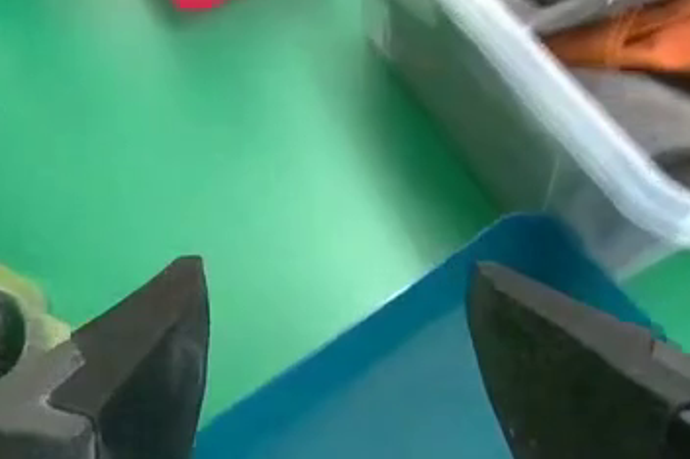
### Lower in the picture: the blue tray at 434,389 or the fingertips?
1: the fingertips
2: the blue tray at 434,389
2

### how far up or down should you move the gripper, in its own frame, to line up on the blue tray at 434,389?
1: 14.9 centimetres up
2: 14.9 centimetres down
2

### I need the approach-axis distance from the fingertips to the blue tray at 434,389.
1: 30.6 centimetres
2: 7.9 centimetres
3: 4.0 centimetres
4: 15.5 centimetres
4

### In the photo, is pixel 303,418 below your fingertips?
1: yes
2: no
1

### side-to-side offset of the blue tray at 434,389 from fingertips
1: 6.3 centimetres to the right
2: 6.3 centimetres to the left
1

